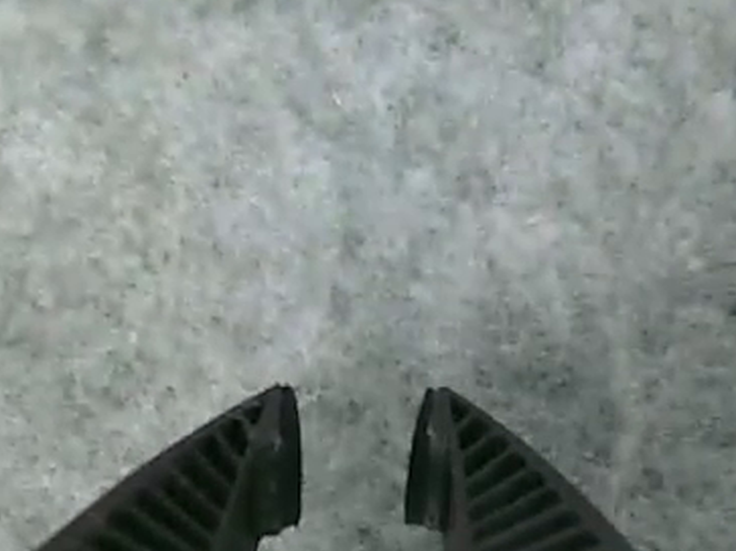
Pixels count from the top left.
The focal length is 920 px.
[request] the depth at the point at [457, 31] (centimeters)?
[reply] approximately 14.2 cm
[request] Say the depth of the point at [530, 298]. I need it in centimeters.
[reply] approximately 13.9 cm
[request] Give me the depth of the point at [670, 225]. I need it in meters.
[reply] approximately 0.140 m
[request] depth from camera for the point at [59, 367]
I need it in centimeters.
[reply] approximately 13.9 cm
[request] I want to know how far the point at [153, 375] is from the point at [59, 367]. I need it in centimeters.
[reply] approximately 1.4 cm
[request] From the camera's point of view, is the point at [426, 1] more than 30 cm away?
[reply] nope
